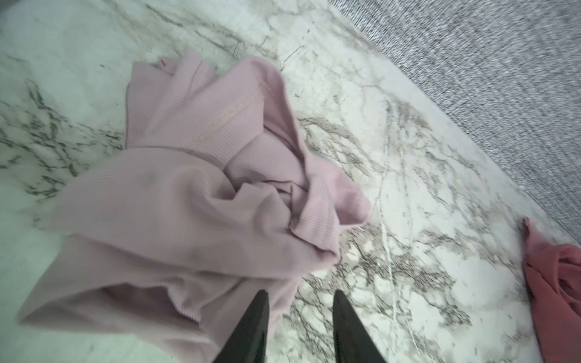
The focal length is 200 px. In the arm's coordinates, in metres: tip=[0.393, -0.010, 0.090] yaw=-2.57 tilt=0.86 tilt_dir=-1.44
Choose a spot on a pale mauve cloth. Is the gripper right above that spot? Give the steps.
Pale mauve cloth: at (204, 218)
Going straight down, the gripper lands at: (271, 291)
Gap right in the picture: about -0.042 m
Gap up in the picture: about 0.036 m
Picture right, in the arm's axes = (cos(yaw), sin(yaw)) = (cos(-2.57), sin(-2.57)) = (-0.841, -0.541)
Picture up, in the arm's axes = (-sin(yaw), cos(yaw)) = (0.541, -0.841)
Move = gap right * picture right + gap up * picture up = -0.042 * (-0.841, -0.541) + 0.036 * (0.541, -0.841) = (0.055, -0.008) m
Target = tip + move = (0.393, -0.010) + (0.055, -0.008) = (0.448, -0.018) m
Distance to move = sqrt(0.055^2 + (-0.008)^2) = 0.056 m
Lined up (within 0.02 m)? 0.056 >= 0.02, so no
